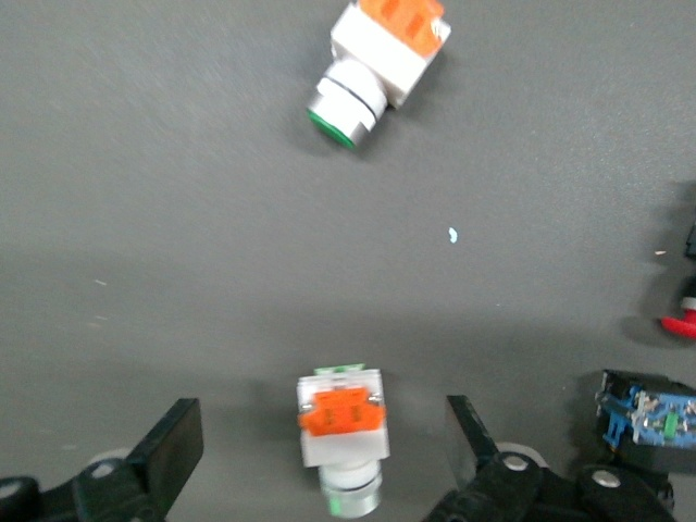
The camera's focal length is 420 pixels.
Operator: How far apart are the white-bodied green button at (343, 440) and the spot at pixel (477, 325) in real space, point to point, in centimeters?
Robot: 8.5
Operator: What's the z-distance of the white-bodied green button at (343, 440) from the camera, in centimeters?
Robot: 18.3
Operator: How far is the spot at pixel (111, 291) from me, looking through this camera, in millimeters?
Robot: 201
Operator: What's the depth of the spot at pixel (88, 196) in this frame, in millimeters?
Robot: 194
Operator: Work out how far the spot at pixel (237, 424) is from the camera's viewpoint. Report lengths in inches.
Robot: 8.4
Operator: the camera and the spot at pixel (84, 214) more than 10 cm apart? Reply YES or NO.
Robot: YES
